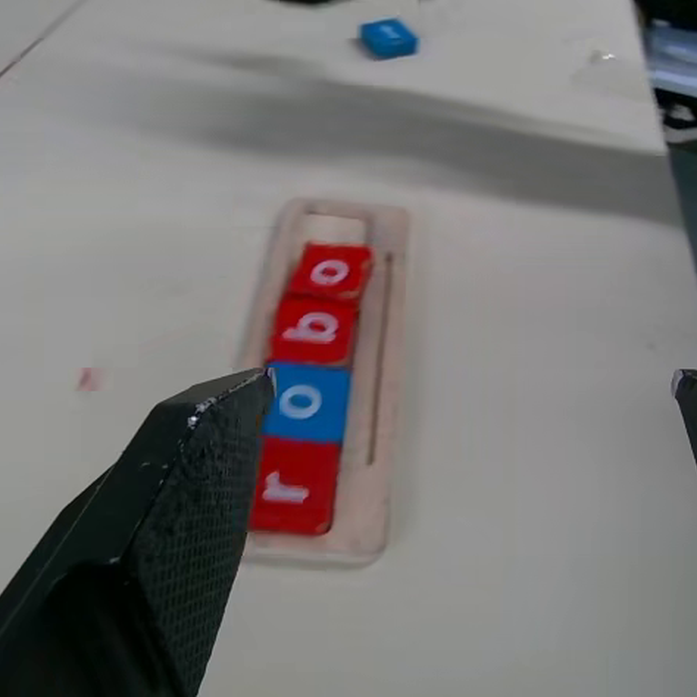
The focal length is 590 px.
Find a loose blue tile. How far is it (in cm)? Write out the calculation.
Pixel: (387, 36)
Edges: (357, 42), (416, 35)
Size in the image = √((416 − 357)² + (42 − 35)²) = 59 px
Physical size ≈ 3.7 cm
Distance from the camera = focal length × physical size / size in the image = 590 × 3.7 / 59 = 37.0 cm
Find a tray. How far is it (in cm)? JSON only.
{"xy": [384, 478], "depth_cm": 19.8}
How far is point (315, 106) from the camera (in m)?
0.314
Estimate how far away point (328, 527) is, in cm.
18.3
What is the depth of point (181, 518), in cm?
6.6
